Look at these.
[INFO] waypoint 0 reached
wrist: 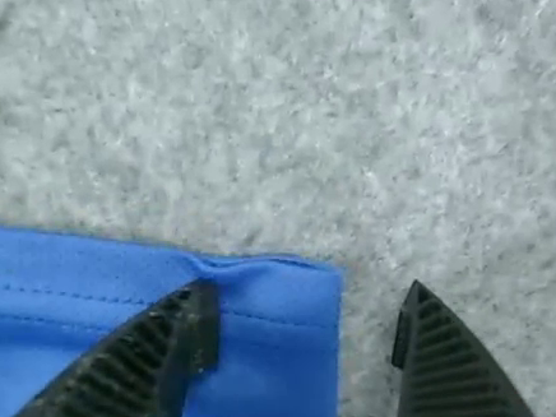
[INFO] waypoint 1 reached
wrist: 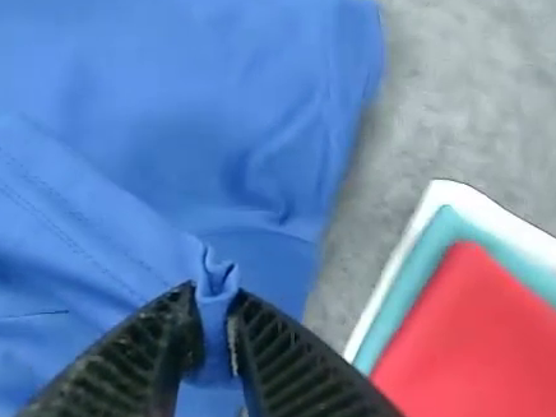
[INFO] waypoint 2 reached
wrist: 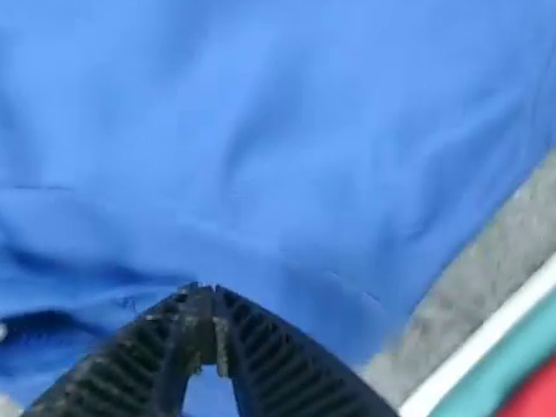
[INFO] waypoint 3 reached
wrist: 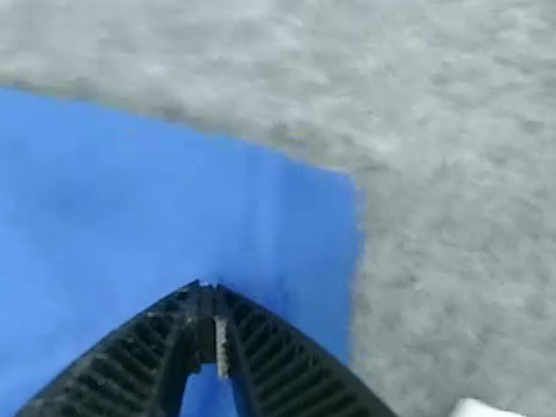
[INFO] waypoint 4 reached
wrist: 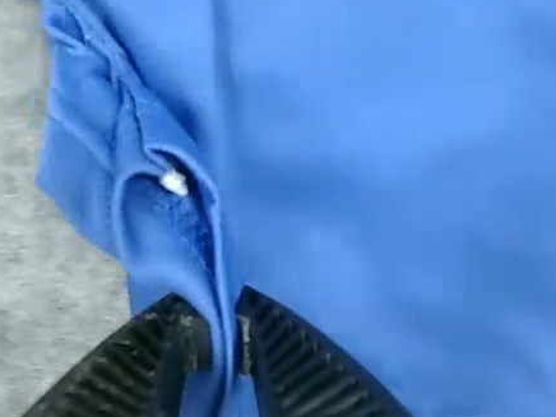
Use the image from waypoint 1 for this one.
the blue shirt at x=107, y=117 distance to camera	20.5cm.
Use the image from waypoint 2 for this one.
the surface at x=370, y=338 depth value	18.1cm.
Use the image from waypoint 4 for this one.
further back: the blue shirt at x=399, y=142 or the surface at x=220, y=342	The blue shirt at x=399, y=142.
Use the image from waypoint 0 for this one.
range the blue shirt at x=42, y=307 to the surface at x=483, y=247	9.3cm.
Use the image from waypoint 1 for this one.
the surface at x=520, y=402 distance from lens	21.5cm.
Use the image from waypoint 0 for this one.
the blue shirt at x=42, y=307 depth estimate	11.4cm.
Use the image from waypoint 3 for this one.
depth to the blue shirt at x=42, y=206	13.0cm.
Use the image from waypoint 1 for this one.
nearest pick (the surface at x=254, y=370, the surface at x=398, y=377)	The surface at x=254, y=370.
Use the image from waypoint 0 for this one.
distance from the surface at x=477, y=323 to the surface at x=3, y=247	10.2cm.
